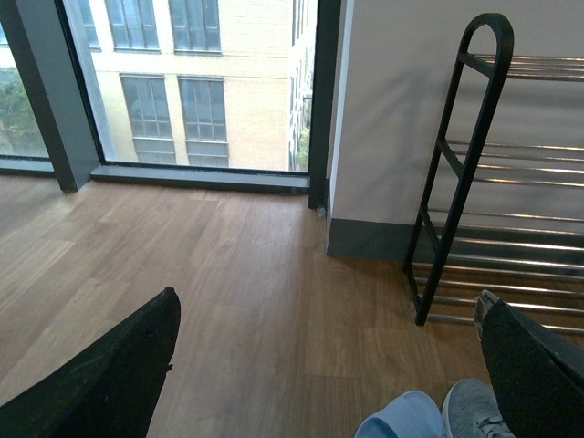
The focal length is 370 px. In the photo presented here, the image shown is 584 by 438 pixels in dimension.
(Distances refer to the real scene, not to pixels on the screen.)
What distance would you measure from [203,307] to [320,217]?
18.53 inches

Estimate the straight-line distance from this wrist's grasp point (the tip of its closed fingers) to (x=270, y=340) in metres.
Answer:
0.636

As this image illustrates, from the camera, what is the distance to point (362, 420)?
1.900 feet

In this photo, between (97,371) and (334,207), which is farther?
(334,207)

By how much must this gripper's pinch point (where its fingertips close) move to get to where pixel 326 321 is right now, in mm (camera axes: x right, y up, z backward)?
(62, -178, -644)

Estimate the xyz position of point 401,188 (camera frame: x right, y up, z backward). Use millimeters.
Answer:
(238, 77, -784)

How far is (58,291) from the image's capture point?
2.661 feet

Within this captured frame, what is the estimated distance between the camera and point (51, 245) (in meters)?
0.941

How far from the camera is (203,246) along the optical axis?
0.949 m

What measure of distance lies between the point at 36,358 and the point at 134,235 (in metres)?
0.387

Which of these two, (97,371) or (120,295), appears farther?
(120,295)

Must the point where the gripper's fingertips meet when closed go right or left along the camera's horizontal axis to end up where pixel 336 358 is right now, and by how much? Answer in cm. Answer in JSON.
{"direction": "right", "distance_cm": 7.4}

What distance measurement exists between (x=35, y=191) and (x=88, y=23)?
1.817 ft

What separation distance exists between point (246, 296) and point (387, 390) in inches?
13.43

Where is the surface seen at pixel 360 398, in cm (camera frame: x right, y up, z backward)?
(11.7, -29.3, -60.9)

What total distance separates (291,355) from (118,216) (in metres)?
0.692

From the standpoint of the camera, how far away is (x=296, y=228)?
103.6 centimetres

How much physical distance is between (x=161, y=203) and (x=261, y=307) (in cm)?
54.7

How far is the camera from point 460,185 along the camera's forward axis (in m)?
0.545

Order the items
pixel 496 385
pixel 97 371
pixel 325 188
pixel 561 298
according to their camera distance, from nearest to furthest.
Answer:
pixel 97 371 < pixel 496 385 < pixel 561 298 < pixel 325 188

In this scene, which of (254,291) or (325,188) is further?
(325,188)

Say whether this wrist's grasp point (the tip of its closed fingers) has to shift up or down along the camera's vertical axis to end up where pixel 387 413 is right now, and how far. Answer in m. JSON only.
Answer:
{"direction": "down", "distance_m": 0.244}

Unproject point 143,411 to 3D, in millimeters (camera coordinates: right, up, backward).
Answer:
(-34, -43, -82)

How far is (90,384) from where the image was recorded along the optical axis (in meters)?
0.064

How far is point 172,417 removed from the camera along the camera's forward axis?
572 millimetres

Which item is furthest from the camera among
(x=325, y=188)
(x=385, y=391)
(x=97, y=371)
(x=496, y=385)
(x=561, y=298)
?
(x=325, y=188)

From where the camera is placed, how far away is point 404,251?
0.881 meters
